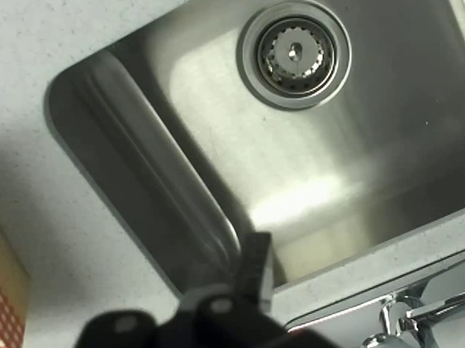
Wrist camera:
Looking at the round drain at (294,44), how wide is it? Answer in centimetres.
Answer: 11.9 centimetres
